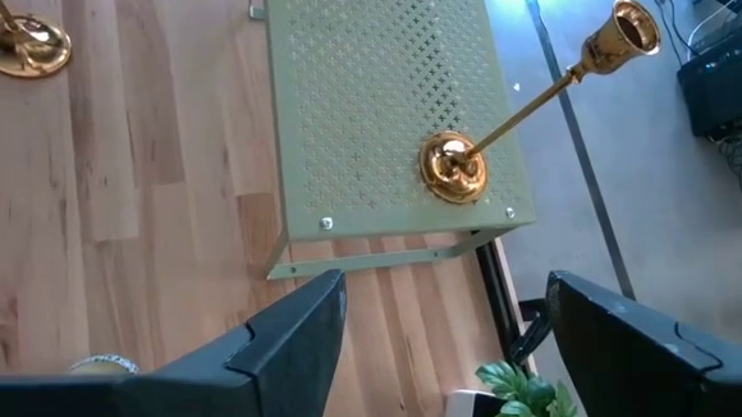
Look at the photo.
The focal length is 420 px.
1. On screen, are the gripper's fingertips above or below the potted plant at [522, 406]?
above
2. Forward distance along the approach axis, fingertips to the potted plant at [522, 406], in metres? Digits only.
0.187
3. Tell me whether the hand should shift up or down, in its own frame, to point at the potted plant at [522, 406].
down
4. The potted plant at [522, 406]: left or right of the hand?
right
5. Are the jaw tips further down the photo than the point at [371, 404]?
no
